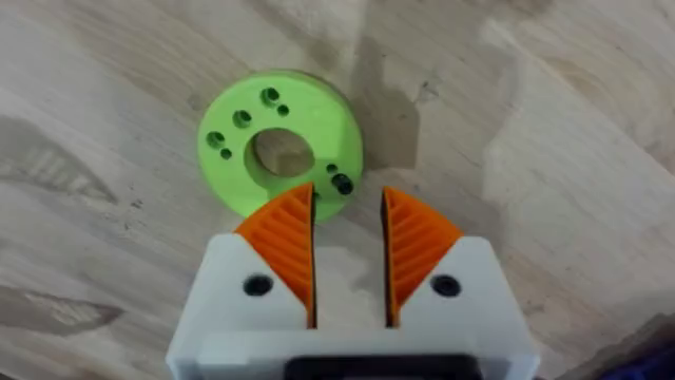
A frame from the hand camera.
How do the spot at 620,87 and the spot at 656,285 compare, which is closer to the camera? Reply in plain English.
For the spot at 620,87 versus the spot at 656,285, closer to the camera is the spot at 620,87.
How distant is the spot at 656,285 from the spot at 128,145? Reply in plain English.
In the real scene, the spot at 128,145 and the spot at 656,285 are separated by 14 inches, point to point.
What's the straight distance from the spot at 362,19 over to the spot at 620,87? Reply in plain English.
As the crow flies, the spot at 362,19 to the spot at 620,87 is 5 inches.
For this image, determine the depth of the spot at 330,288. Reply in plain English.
In this image, the depth of the spot at 330,288 is roughly 11 inches.
